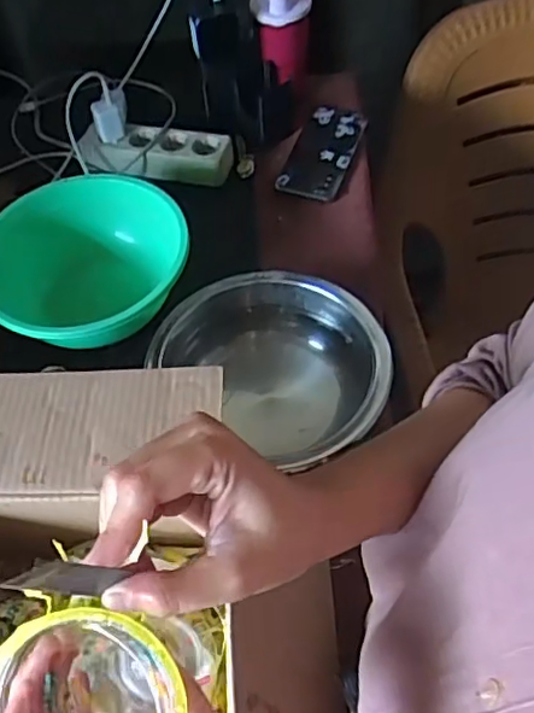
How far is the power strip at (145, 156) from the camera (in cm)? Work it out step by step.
Edge pixels: (77, 144), (233, 162)
True size parallel to the image plane ≈ 20.8 cm
Size in pixels = √((233 - 77)² + (162 - 144)²) = 157 px
Focal length ≈ 680 px
Distance from the camera = focal length · true size / size in pixels = 680 · 20.8 / 157 = 90.1 cm
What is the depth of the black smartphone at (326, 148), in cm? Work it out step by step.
Edge pixels: (348, 110), (303, 198)
True size parallel to the image plane ≈ 12.9 cm
Size in pixels = √((348 - 303)² + (198 - 110)²) = 99 px
Distance from the camera = focal length · true size / size in pixels = 680 · 12.9 / 99 = 88.6 cm
